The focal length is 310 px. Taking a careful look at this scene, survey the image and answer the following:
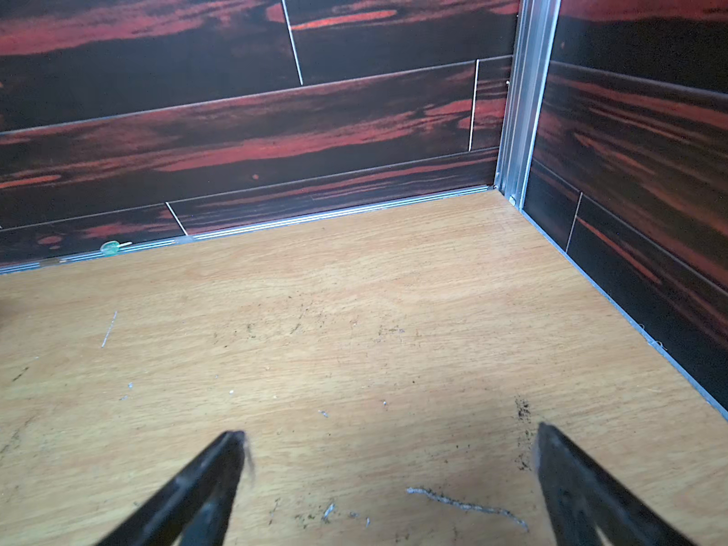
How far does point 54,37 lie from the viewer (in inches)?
12.96

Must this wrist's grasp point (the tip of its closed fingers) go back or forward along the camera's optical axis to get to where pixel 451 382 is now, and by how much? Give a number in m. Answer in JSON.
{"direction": "forward", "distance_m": 0.129}

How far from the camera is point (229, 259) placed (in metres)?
0.39

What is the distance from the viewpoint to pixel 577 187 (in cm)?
34.6

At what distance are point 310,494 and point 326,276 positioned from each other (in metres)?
0.19

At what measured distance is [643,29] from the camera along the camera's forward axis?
236mm

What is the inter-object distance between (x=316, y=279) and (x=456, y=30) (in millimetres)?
325

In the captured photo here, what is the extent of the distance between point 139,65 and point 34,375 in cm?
30.8

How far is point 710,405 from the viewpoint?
0.19 m

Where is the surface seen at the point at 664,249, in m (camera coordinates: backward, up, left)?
(-0.252, 0.020, -0.265)

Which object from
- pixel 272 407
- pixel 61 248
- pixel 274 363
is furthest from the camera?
pixel 61 248

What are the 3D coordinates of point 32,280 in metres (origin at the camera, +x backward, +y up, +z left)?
(-0.415, -0.009, 0.421)

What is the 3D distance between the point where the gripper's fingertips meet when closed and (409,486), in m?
0.11

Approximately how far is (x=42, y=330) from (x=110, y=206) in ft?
0.60

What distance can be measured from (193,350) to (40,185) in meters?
0.35

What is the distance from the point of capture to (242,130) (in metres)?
0.40

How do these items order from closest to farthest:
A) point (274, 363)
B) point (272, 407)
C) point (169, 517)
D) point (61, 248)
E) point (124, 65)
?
point (169, 517)
point (272, 407)
point (274, 363)
point (124, 65)
point (61, 248)

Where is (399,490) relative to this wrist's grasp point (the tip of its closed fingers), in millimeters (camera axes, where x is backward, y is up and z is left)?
(-84, -69, -15)

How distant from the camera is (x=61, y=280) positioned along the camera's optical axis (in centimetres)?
40.6

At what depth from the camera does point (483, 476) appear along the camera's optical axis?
0.18 m

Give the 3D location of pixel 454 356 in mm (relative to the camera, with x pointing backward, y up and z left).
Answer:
(-241, -62, -73)

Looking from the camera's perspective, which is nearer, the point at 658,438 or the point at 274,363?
the point at 658,438

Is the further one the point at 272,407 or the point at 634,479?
the point at 272,407

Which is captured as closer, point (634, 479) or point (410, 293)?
point (634, 479)

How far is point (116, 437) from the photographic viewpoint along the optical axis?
23.2 centimetres

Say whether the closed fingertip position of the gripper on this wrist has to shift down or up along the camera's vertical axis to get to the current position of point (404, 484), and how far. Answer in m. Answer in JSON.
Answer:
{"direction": "down", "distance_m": 0.067}

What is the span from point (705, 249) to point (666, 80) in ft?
0.42
